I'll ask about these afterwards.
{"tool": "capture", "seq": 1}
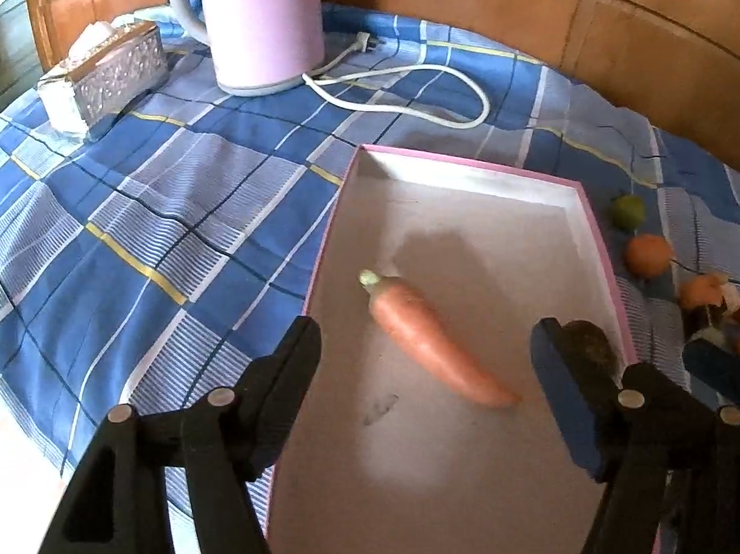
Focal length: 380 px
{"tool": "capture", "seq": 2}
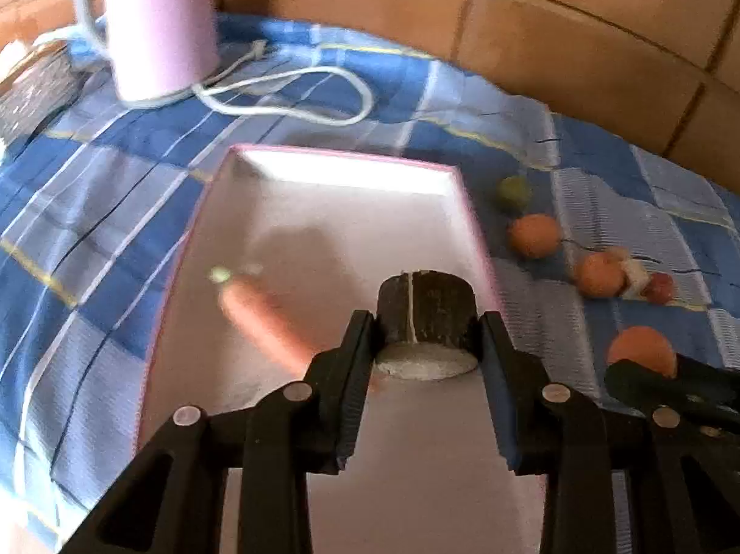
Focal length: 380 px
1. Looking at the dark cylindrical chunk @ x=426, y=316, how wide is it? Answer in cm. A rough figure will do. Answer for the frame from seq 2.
3
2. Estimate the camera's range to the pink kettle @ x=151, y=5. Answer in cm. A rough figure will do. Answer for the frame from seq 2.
27
